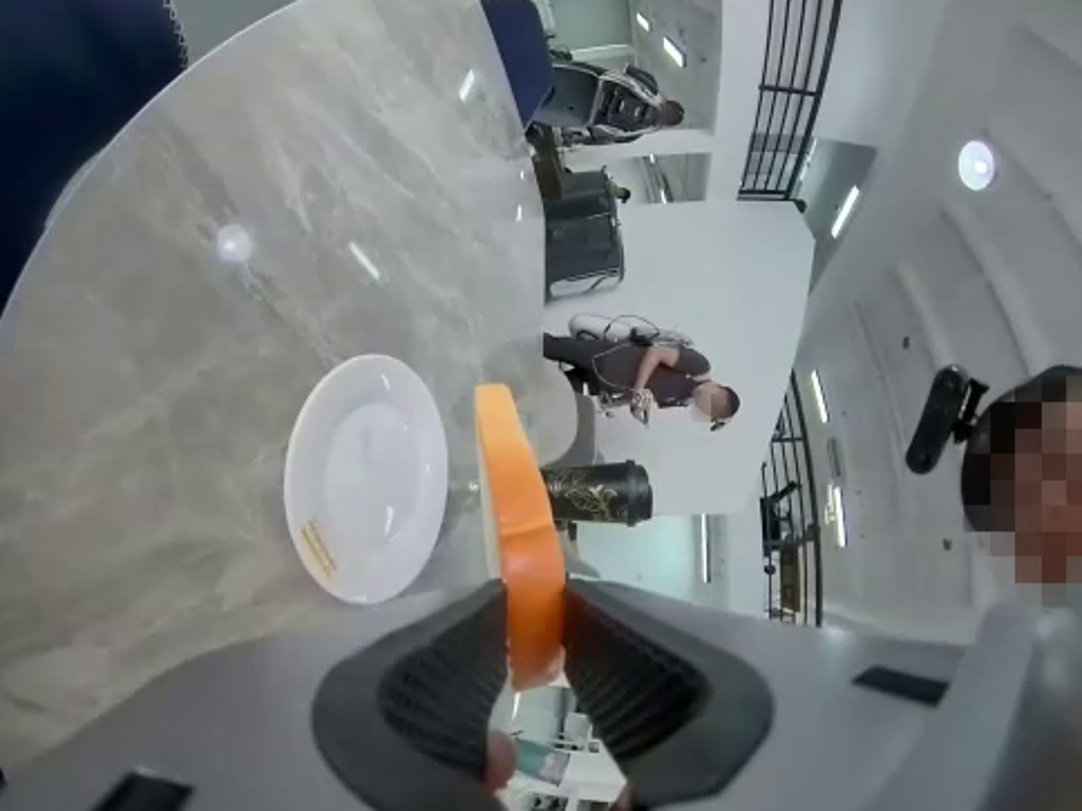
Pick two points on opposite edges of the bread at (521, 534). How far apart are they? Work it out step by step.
Real size ~ 1.9 cm
Edge pixels: (495, 538), (555, 530)
Size in pixels = sqrt((555 - 495)**2 + (538 - 530)**2) = 61 px
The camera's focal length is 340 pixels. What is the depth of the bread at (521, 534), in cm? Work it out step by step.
Distance from the camera = focal length * real size / size in pixels = 340 * 1.9 / 61 = 10.6 cm
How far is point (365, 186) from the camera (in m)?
0.191
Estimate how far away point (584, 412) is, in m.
1.420
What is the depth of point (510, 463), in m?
0.119
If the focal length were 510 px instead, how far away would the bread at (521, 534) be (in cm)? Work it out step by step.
Distance from the camera = focal length * real size / size in pixels = 510 * 1.9 / 61 = 15.9 cm
